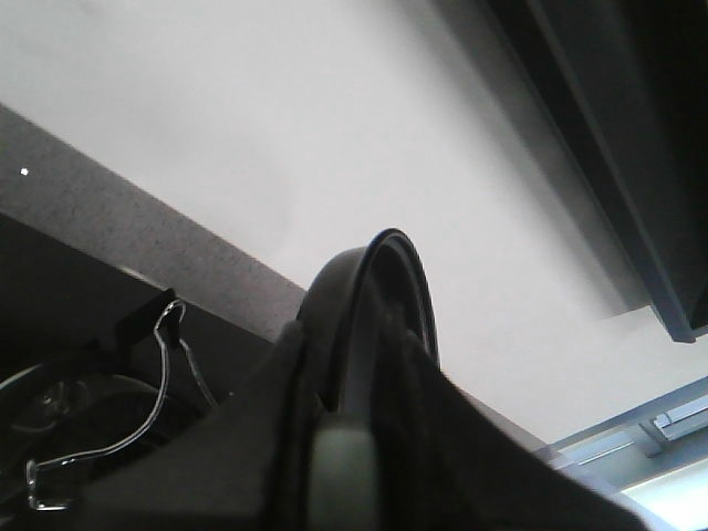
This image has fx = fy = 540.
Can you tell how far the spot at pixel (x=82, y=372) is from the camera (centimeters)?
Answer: 30.8
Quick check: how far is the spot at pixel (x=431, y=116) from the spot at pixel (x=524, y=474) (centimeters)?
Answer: 42.7
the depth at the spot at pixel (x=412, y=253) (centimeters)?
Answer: 24.0
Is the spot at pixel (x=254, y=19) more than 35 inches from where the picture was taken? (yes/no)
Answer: no
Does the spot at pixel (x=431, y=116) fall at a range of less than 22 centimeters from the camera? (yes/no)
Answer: no
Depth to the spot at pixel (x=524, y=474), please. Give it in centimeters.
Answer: 6.8
